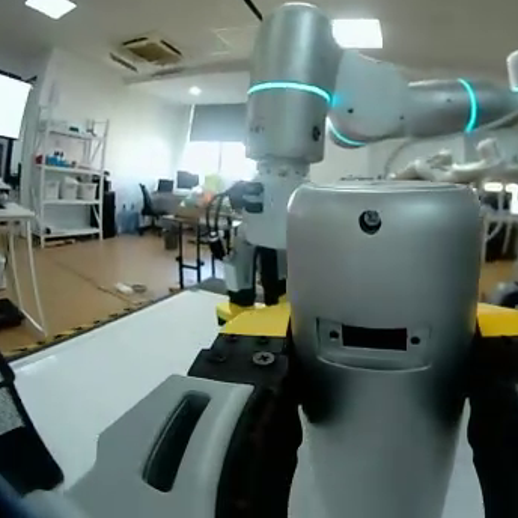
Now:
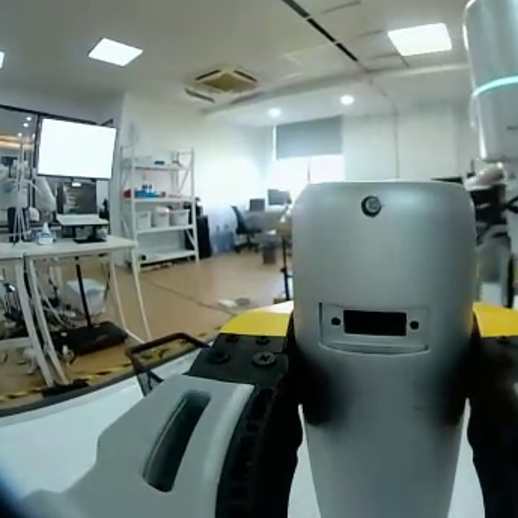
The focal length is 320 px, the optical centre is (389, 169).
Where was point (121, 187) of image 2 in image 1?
[33, 151]
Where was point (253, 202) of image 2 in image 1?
[162, 183]
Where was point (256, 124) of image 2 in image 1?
[176, 100]
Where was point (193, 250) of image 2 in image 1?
[97, 228]
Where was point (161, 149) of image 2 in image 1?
[78, 115]
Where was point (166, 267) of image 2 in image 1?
[69, 243]
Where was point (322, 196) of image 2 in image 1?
moved
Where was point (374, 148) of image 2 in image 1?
hidden
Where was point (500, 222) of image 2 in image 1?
hidden
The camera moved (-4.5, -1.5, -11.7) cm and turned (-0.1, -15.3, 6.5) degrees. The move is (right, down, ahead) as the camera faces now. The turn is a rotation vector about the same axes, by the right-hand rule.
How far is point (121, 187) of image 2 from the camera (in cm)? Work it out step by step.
Same point in image 1: (33, 151)
Lens distortion: too large to triangulate
Estimated depth ~ 337.0 cm
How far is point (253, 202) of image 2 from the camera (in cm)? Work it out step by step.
Same point in image 1: (162, 183)
Lens distortion: too large to triangulate
Estimated depth ~ 547.3 cm
